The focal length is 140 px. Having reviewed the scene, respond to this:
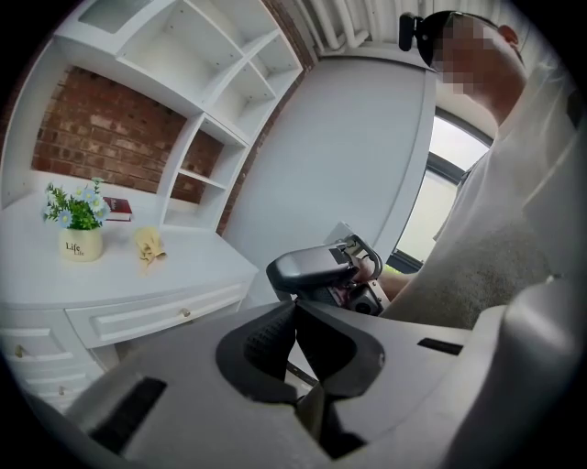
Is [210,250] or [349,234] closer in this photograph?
[349,234]

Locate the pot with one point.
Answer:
(81,239)

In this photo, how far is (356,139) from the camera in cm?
74.0

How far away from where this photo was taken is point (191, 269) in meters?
0.365

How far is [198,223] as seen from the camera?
668mm

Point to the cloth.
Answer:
(149, 245)

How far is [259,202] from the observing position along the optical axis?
3.261 ft

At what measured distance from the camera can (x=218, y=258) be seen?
0.509m

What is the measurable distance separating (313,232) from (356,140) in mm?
654

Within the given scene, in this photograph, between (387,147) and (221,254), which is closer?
(221,254)

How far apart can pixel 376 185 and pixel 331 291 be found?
762 millimetres

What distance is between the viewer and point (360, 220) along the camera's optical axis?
0.733 meters

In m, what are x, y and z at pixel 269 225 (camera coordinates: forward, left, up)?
(0.955, 0.174, 0.052)

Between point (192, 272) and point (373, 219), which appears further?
point (373, 219)

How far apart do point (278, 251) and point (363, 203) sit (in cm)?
61.4

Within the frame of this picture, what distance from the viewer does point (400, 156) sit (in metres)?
0.641

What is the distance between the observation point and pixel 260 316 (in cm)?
7.7

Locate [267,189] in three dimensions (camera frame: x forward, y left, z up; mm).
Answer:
(970, 195, 321)

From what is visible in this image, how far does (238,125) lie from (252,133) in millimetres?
173
